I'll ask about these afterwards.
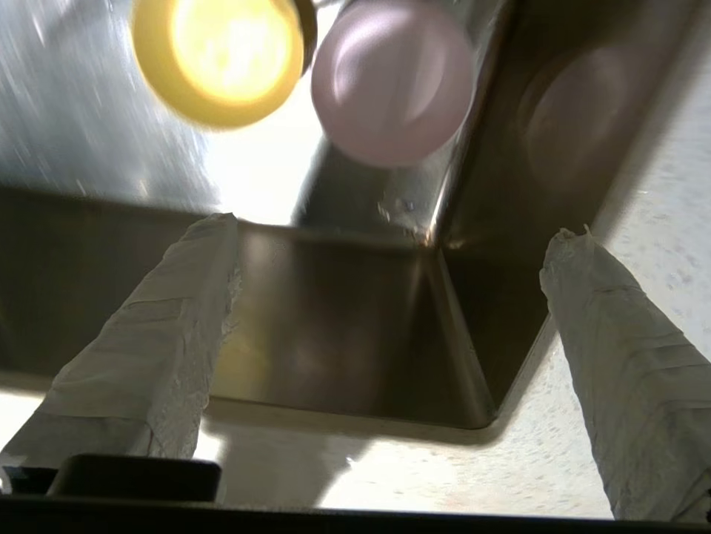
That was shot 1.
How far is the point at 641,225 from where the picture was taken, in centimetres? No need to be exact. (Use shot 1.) The point at 641,225 sits about 23cm away.
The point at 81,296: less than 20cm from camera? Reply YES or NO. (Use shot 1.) NO
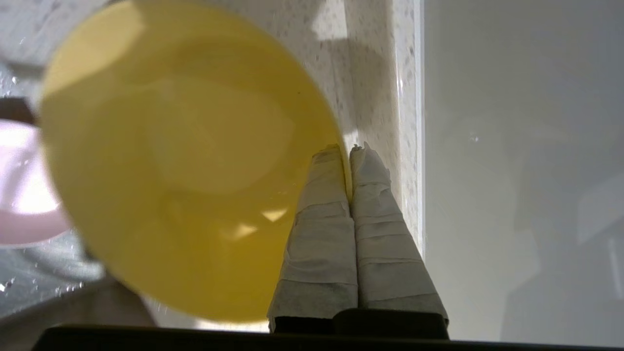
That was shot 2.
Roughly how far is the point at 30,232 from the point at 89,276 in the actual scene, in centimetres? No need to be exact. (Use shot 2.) ~8cm
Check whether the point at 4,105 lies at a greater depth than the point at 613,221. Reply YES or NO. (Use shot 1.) YES
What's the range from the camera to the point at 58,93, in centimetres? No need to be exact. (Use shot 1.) I'd estimate 40cm.
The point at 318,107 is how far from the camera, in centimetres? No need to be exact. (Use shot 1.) Maybe 39cm.
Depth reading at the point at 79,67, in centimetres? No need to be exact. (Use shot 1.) About 39cm from the camera.
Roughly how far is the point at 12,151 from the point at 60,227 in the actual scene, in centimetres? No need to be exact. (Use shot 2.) About 9cm.
